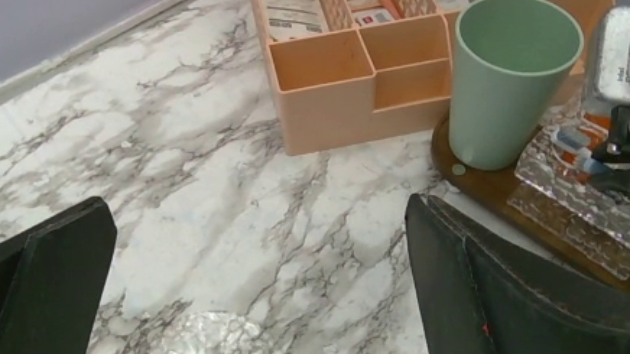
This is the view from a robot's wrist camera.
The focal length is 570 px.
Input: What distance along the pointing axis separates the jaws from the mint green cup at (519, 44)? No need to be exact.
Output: 26 cm
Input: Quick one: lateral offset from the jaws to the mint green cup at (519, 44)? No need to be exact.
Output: right 19 cm
